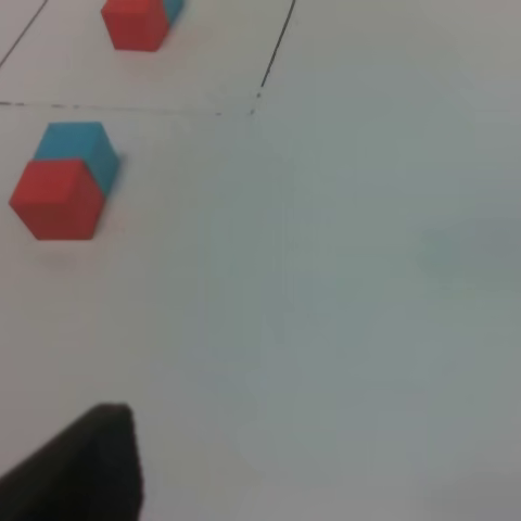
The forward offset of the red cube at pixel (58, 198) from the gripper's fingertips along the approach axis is 0.330 metres.
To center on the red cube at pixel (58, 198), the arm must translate left.
